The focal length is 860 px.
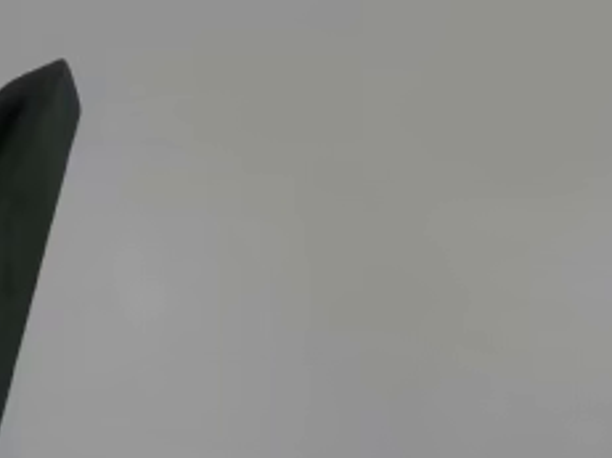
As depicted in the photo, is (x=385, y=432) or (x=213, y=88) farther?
(x=213, y=88)

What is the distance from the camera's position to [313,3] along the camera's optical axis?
376 millimetres

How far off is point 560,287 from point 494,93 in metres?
0.09

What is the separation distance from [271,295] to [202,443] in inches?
2.04

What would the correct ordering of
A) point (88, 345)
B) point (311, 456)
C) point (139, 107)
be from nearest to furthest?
point (311, 456) → point (88, 345) → point (139, 107)

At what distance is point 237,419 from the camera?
25.2 cm

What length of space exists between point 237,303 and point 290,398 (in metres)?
0.04

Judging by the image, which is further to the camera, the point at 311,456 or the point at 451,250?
the point at 451,250

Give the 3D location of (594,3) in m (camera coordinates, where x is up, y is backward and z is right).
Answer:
(0.101, -0.370, 0.130)

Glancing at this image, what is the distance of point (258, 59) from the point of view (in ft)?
1.15

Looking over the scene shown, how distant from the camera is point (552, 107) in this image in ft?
1.08

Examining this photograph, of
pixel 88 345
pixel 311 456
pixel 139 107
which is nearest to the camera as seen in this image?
pixel 311 456

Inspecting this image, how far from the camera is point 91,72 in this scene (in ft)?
1.15

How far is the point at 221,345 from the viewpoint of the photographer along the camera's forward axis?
26.7 centimetres

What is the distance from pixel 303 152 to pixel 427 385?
0.337 feet

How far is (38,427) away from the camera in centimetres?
25.3

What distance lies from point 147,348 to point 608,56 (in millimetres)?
219

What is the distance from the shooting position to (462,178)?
12.04 inches

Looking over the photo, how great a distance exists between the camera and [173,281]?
0.28 meters

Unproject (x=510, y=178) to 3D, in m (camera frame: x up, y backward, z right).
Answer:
(0.018, -0.305, 0.074)

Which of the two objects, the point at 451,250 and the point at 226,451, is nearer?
the point at 226,451

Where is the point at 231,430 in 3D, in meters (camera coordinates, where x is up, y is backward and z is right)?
(-0.056, -0.250, -0.020)

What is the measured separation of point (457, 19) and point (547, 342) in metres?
0.16
